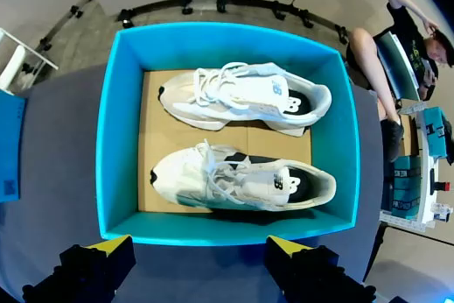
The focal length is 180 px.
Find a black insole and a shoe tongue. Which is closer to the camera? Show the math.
Black insole: pixel (303, 98), depth ≈ 28.7 cm
Shoe tongue: pixel (270, 186), depth ≈ 23.7 cm
Depths: 23.7 < 28.7
Answer: shoe tongue
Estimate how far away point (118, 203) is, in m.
0.248
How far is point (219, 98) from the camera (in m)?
0.245
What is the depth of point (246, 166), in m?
0.255
